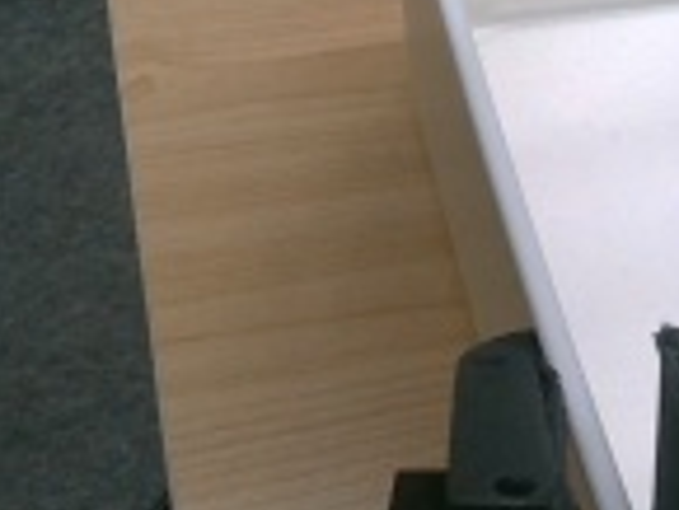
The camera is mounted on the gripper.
* **the spot at pixel (124, 386) distance to camera (mm):** 901
* **camera-nearest of the spot at pixel (184, 11) and the spot at pixel (86, 404):** spot at pixel (184, 11)
* **closer: the spot at pixel (44, 170) or the spot at pixel (597, 259):** spot at pixel (597, 259)
* **foreground pick, the spot at pixel (559, 44) vs the spot at pixel (217, 460):** spot at pixel (217, 460)
